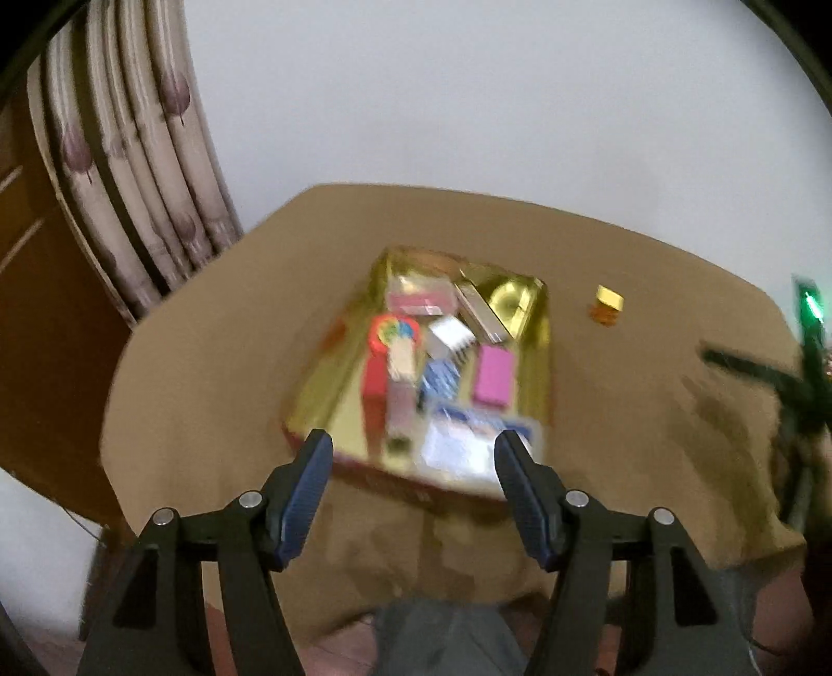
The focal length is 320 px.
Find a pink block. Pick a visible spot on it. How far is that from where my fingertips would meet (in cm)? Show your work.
Where the fingertips would meet: at (413, 436), depth ≈ 13.1 cm
Pink block: at (494, 375), depth ≈ 27.2 cm
Ahead = object depth − fingertip depth = 27.2 − 13.1 = 14.1 cm
Right of the fingertips ≈ 7.0 cm
Down from the fingertips ≈ -1.5 cm
Distance = √(ahead² + right² + down²) = √(14.1² + 7.0² + (-1.5)²) = 15.8 cm
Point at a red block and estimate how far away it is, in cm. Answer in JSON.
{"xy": [376, 375], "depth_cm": 25.3}
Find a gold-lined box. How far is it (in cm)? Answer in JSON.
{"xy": [525, 302], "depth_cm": 33.3}
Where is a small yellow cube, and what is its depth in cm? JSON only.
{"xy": [607, 302], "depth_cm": 32.0}
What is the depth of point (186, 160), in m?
0.550
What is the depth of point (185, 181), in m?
0.589
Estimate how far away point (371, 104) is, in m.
0.487
